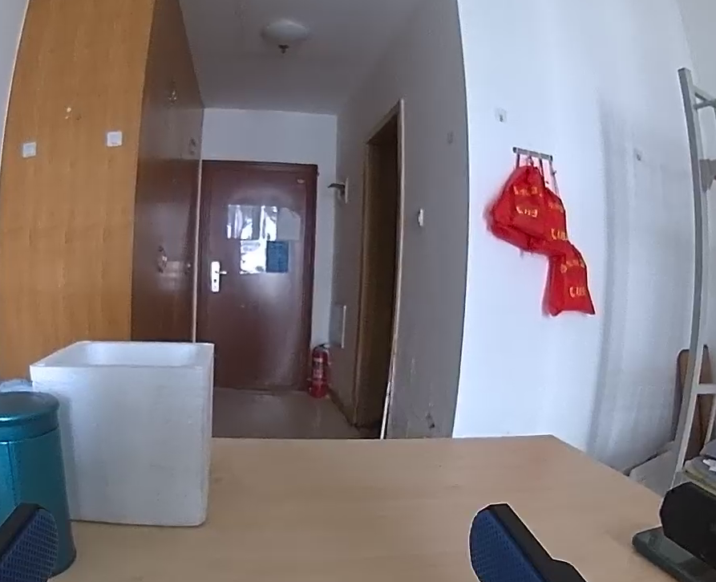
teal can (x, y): column 15, row 471
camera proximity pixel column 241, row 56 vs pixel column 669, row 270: pixel column 669, row 270
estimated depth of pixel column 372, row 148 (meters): 3.32
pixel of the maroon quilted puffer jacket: not visible
